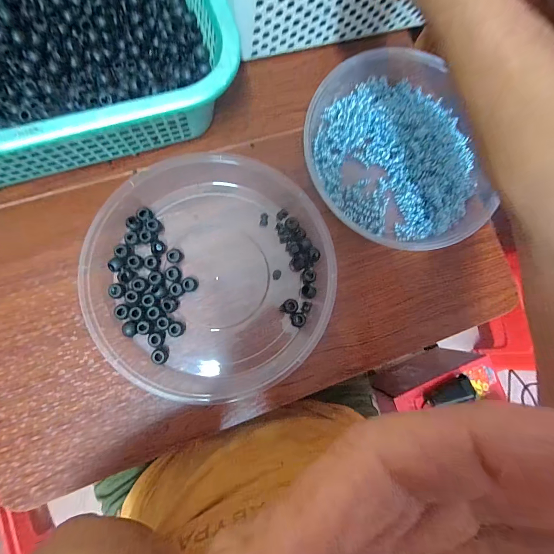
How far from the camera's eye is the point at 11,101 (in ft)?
0.97

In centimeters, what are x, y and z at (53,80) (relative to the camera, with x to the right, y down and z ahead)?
(-22.7, -20.0, 29.7)

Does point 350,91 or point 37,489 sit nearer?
point 37,489

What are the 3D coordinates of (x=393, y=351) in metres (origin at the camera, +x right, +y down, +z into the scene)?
(0.128, 0.082, 0.323)

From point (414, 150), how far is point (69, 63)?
37.6 centimetres

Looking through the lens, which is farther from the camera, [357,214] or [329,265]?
[357,214]

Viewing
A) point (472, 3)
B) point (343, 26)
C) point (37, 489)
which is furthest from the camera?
point (343, 26)

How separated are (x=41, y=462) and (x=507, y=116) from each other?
0.46 metres

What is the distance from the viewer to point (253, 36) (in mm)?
317

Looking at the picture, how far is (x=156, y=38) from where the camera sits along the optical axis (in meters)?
0.31

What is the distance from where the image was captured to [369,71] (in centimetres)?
34.6

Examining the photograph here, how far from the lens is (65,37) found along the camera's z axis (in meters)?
0.30

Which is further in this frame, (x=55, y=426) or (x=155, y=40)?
(x=155, y=40)

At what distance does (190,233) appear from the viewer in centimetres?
31.7

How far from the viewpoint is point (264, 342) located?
309 mm

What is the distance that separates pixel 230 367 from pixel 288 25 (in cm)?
37.2

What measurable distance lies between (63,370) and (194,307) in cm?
13.7

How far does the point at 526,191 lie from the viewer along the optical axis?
0.590 feet

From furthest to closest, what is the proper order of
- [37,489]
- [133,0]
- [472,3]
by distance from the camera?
1. [133,0]
2. [37,489]
3. [472,3]

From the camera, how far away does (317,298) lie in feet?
1.02

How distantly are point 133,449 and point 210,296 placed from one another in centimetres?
16.2

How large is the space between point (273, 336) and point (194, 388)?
3.63 inches

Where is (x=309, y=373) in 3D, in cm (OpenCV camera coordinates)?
(3.5, 10.3, 31.3)
